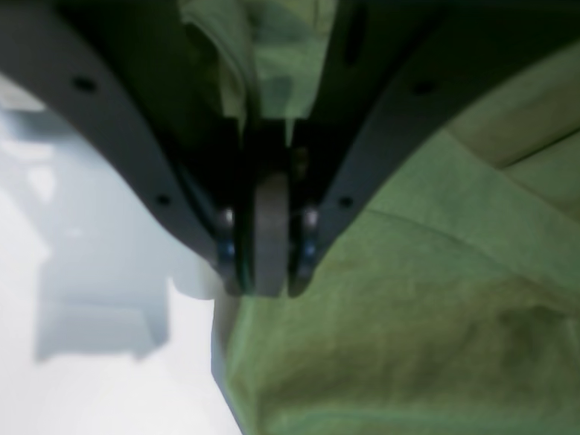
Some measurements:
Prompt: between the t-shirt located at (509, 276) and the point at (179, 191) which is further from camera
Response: the t-shirt located at (509, 276)

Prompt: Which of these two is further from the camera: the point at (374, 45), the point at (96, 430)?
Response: the point at (96, 430)

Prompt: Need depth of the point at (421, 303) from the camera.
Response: 16 cm

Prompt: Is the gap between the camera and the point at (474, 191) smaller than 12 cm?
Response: no

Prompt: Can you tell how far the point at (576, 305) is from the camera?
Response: 18 cm

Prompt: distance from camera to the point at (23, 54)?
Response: 5 cm

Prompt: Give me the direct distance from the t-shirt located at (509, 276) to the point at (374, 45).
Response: 15 cm

